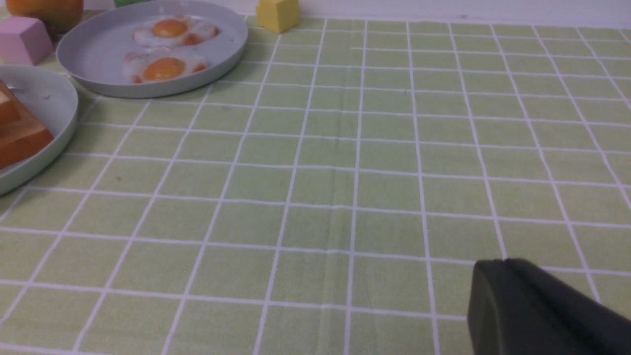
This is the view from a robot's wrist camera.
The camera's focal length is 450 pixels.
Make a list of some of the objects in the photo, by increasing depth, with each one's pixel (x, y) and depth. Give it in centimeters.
1. brown toast: [9, 113]; 32.6 cm
2. brown toast: [22, 138]; 34.2 cm
3. gray plate: [49, 96]; 41.4 cm
4. fried egg: [160, 64]; 43.9 cm
5. pink block: [24, 41]; 44.3 cm
6. gray plate: [93, 53]; 47.2 cm
7. fried egg: [176, 30]; 49.5 cm

